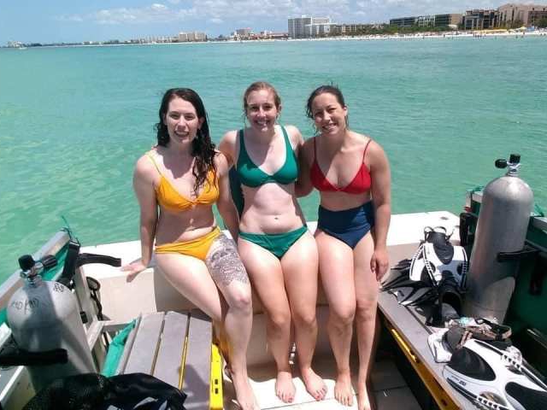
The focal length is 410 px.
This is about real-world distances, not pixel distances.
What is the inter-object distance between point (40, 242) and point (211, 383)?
5.98 metres

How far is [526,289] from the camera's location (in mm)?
2196

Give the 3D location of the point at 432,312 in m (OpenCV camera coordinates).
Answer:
(0.86, 0.58, 2.21)

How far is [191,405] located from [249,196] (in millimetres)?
1146

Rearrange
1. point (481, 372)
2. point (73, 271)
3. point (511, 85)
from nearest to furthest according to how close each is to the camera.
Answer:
1. point (481, 372)
2. point (73, 271)
3. point (511, 85)

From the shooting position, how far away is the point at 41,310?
5.35 feet

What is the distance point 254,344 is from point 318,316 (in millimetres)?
435

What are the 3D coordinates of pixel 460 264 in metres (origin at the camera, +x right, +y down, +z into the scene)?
(1.10, 0.35, 2.41)

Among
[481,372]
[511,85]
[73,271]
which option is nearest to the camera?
[481,372]

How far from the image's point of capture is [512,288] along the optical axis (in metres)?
2.18

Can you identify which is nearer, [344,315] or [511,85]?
[344,315]

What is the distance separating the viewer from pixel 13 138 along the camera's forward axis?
1252cm

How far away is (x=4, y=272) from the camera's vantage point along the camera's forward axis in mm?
6016

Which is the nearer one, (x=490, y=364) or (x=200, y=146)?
(x=490, y=364)

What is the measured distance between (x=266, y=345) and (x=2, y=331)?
1.42m

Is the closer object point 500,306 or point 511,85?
point 500,306

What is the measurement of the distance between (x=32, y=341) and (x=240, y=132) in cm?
149

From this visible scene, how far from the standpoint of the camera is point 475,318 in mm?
2179

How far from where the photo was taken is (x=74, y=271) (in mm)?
2172

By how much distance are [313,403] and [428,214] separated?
64.5 inches

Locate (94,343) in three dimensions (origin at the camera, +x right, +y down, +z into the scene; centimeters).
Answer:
(-99, 77, 230)

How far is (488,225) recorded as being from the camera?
2.11 m

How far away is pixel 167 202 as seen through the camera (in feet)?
7.44
